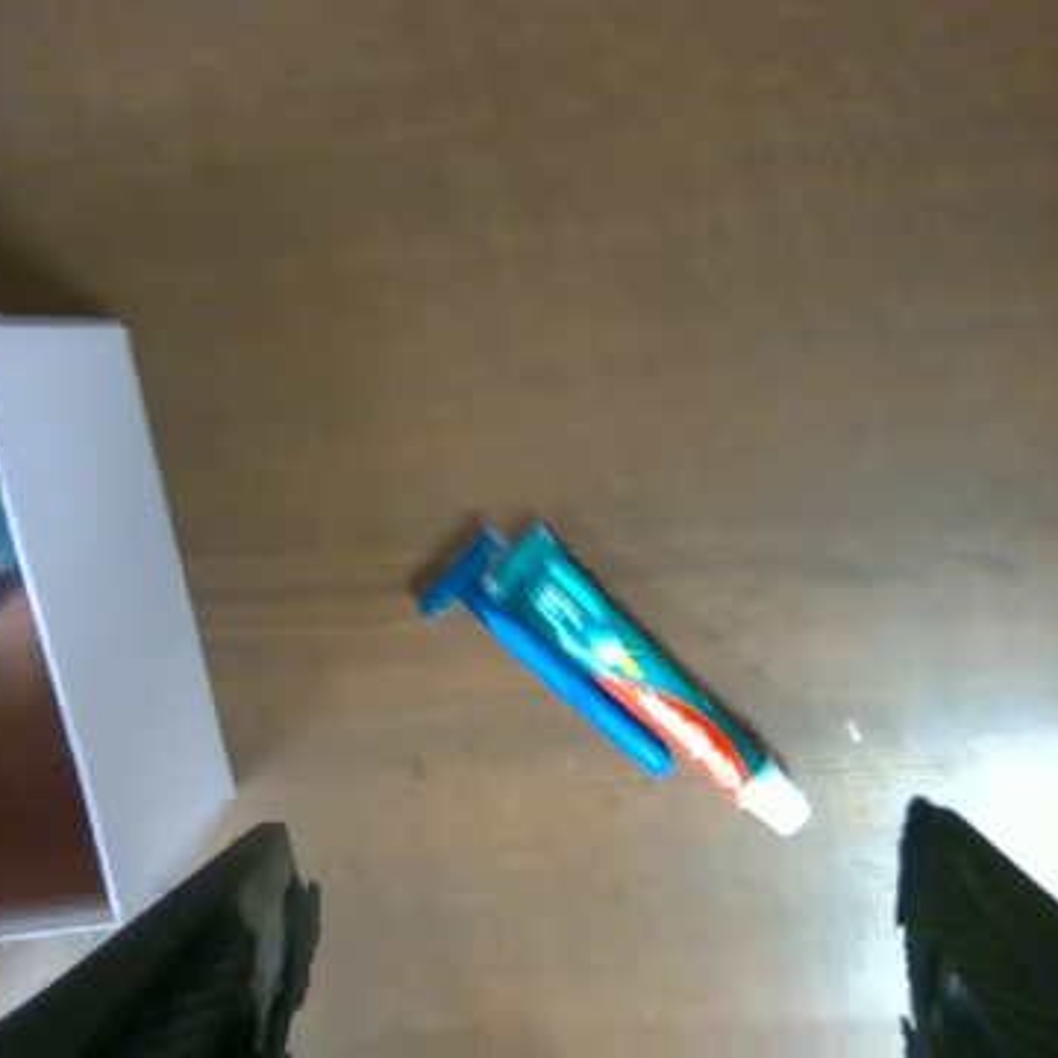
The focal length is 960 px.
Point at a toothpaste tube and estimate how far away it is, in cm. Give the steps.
Position in the image: (545, 589)
Edges: (507, 550), (790, 832)
Span in pixels = sqrt((790 - 507)^2 + (832 - 550)^2) = 400 px
True span: about 15.1 cm
Distance = focal length * true span / span in pixels = 960 * 15.1 / 400 = 36.2 cm
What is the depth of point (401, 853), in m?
0.393
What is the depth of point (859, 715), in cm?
36.7
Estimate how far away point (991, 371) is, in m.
0.338
